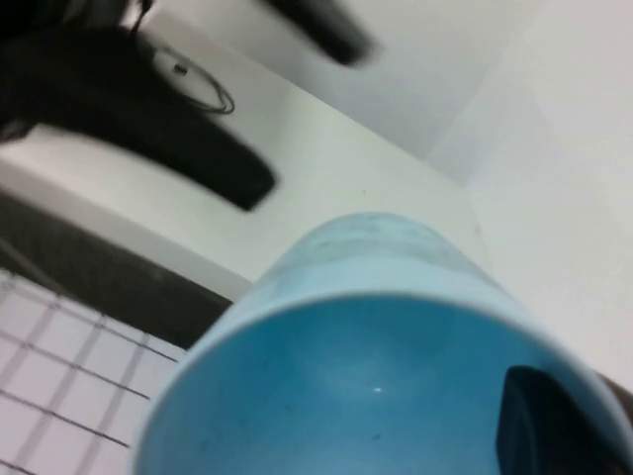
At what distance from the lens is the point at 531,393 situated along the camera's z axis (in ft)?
0.33

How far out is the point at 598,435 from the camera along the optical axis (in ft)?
0.28

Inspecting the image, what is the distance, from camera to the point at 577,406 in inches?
3.74

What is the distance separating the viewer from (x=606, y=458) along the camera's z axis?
0.260 feet

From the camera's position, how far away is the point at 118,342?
466 mm

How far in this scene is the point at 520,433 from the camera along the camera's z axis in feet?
0.32

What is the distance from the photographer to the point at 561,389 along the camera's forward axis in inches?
3.97

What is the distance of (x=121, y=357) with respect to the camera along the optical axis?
45.7cm

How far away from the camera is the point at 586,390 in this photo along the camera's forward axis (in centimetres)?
10.2
